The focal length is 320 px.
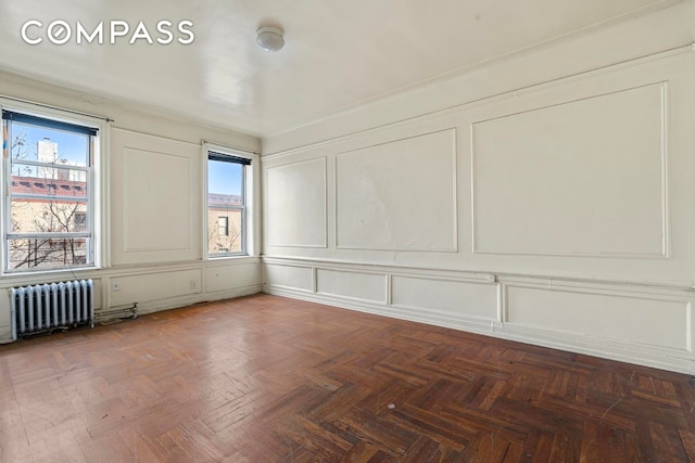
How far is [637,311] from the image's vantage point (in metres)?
2.70

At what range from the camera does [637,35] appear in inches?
104

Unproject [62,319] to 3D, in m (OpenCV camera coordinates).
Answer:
(-3.21, 0.99, 3.66)

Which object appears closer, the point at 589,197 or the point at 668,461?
the point at 668,461

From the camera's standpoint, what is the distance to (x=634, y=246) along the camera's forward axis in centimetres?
269

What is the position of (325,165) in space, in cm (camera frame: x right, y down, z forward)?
(-34, -100, 490)

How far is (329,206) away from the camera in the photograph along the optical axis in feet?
16.0

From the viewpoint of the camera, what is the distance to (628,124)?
2707 mm

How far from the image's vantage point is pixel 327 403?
7.07 ft

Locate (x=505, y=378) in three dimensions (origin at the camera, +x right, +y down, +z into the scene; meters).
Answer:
(1.21, 1.13, 2.48)

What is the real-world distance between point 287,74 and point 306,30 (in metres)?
0.82

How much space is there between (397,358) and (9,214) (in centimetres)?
434

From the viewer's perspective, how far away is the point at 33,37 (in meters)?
2.79

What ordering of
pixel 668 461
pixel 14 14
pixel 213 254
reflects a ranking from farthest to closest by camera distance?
pixel 213 254 → pixel 14 14 → pixel 668 461

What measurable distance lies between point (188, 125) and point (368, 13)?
3532 millimetres

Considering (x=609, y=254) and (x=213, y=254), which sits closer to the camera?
(x=609, y=254)

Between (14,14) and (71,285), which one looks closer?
(14,14)

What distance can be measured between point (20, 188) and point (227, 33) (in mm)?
2997

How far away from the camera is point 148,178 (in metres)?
4.50

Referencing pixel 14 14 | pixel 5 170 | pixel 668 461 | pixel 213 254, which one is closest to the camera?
pixel 668 461

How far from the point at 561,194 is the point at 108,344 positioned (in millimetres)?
4674

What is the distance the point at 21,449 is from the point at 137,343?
5.47 ft

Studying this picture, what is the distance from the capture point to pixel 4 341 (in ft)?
11.1
